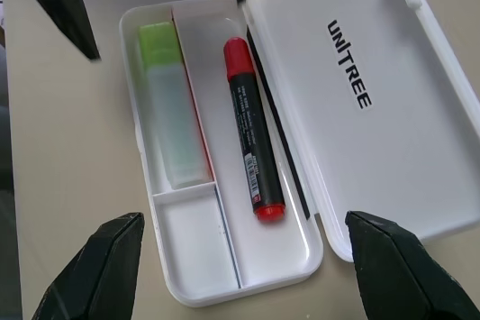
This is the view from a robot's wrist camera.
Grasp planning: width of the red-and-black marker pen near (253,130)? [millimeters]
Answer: around 17 mm
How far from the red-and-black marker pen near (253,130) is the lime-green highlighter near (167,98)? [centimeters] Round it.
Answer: around 6 cm
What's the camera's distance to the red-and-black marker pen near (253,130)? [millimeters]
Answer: around 210 mm
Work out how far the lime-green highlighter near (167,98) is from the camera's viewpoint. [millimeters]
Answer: around 223 mm
